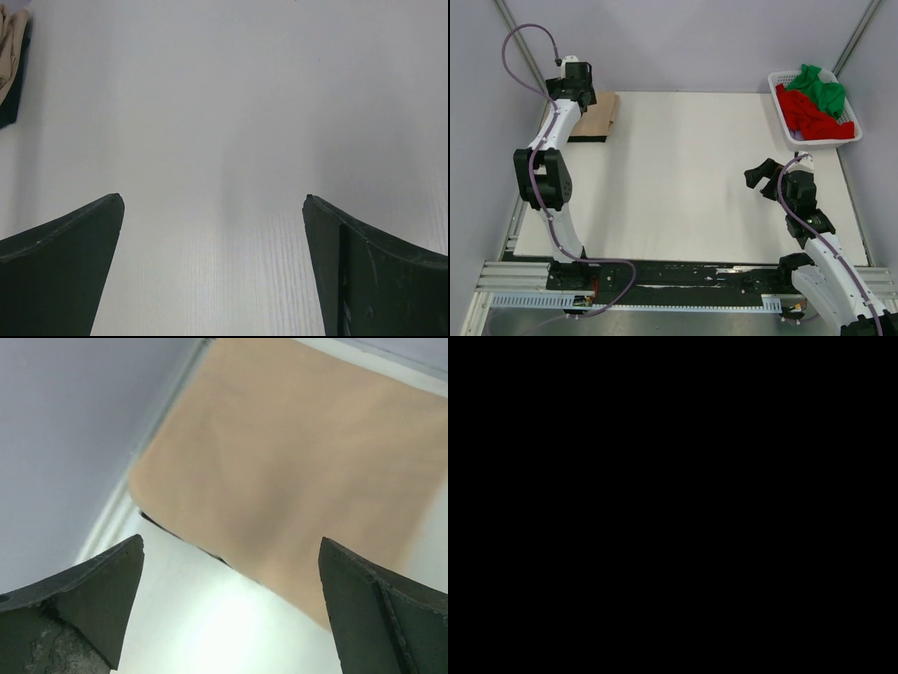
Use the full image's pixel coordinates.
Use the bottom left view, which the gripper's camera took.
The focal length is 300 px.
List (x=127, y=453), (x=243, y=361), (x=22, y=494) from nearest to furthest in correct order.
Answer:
(x=22, y=494) < (x=243, y=361) < (x=127, y=453)

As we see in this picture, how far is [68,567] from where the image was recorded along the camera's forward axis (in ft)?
1.30

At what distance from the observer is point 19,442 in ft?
0.88

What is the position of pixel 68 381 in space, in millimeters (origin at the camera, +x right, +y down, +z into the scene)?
(-142, -113, 279)

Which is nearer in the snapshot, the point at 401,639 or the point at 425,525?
the point at 401,639

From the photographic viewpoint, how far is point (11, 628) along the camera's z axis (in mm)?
60

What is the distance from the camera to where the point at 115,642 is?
114 mm

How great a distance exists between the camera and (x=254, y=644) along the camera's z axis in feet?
1.03

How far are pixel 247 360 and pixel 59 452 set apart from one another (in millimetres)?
221

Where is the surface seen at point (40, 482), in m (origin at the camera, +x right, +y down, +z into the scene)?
(-0.183, -0.023, 0.307)

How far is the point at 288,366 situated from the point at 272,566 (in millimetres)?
214

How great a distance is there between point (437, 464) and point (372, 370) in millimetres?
123

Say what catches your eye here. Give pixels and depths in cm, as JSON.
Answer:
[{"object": "beige cloth", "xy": [295, 471], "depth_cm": 30.1}]

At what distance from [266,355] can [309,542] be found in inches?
8.25

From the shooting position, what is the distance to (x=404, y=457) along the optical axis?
280 mm

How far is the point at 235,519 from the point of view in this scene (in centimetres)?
30.2

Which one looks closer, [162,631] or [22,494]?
[22,494]

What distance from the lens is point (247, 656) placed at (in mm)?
314
